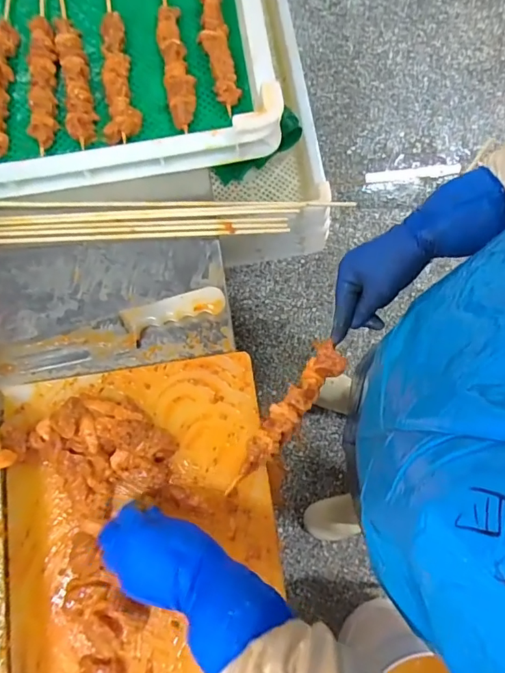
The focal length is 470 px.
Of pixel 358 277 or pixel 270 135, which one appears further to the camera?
pixel 270 135

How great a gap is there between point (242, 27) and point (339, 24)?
118.0 cm

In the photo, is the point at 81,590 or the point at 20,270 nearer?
the point at 81,590

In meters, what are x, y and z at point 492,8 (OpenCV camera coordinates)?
(0.827, -1.132, 1.615)

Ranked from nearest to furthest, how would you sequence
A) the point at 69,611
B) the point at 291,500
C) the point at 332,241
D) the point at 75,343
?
the point at 69,611 < the point at 75,343 < the point at 291,500 < the point at 332,241

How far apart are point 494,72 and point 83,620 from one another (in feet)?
6.106

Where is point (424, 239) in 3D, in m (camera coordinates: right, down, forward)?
(0.159, -0.089, 0.433)

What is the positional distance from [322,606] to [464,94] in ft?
5.306

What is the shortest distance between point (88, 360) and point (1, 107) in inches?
13.57

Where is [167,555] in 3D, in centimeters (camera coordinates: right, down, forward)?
(-7.5, 19.5, 41.9)

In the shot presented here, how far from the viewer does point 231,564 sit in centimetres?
41.0

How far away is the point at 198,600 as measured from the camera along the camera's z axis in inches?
15.50

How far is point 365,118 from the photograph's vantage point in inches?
59.95

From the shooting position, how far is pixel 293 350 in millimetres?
1370

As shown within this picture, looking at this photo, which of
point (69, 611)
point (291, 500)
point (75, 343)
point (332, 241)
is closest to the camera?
point (69, 611)

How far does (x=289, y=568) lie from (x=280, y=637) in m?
0.985

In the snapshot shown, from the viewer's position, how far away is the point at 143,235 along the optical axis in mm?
580

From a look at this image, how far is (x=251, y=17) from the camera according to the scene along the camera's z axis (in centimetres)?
60.0

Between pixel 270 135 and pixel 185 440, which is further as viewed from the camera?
pixel 270 135

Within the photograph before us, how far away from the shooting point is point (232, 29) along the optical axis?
623 mm

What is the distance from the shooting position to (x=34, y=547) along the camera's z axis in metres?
0.491

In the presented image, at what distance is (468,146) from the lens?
149.5cm

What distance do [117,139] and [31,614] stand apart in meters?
0.546
